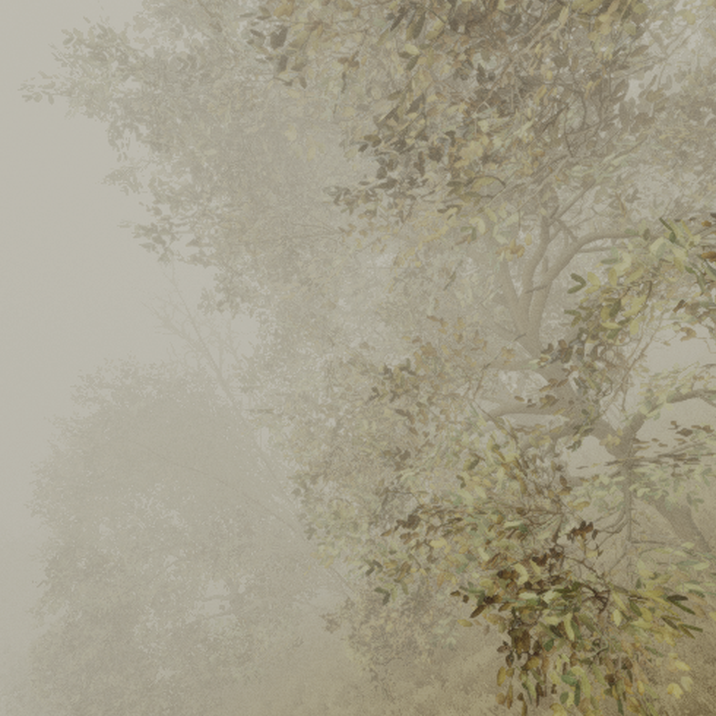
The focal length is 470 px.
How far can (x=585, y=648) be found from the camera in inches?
150

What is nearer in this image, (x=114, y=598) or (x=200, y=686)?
(x=114, y=598)

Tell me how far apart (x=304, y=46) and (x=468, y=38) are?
1672 mm

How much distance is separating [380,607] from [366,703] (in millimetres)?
1908

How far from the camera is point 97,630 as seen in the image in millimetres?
15671

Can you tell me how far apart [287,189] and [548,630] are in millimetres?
10320

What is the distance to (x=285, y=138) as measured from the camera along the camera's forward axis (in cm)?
965

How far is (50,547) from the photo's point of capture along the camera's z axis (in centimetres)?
1709

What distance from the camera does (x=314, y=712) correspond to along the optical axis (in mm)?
12129

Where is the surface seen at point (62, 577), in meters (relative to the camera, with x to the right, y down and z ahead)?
(-8.95, 6.71, 14.77)

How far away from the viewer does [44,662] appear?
15426mm

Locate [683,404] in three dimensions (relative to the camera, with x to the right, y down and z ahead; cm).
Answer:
(1200, 169, 1650)

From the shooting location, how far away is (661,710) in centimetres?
617

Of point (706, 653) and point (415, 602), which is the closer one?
point (706, 653)

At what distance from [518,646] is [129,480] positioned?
16.2m

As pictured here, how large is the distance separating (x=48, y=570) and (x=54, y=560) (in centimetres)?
73

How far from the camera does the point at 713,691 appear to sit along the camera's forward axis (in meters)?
5.90

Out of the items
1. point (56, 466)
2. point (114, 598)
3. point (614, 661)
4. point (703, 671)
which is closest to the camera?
point (614, 661)

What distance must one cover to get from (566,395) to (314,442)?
484cm

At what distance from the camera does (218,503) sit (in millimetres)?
15548

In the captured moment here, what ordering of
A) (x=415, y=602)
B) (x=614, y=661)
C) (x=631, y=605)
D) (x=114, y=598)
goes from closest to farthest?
(x=631, y=605) → (x=614, y=661) → (x=415, y=602) → (x=114, y=598)

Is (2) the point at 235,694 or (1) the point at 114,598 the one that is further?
(2) the point at 235,694
